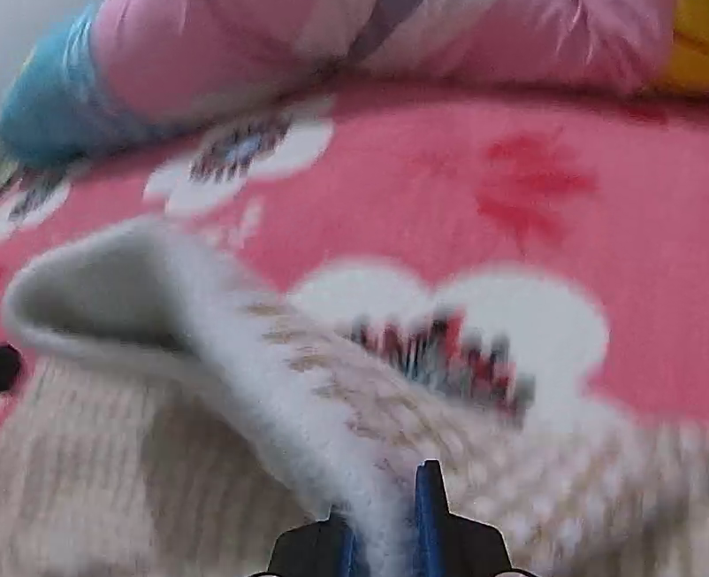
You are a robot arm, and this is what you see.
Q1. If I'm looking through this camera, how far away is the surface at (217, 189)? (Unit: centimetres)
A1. 53.0 cm

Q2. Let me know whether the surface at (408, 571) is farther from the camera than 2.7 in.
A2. Yes

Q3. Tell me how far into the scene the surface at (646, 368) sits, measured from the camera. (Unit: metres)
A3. 0.234 m

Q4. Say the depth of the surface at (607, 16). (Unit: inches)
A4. 14.1 in

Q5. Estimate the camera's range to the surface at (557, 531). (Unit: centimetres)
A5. 15.0 cm

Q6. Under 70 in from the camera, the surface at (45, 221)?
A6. Yes

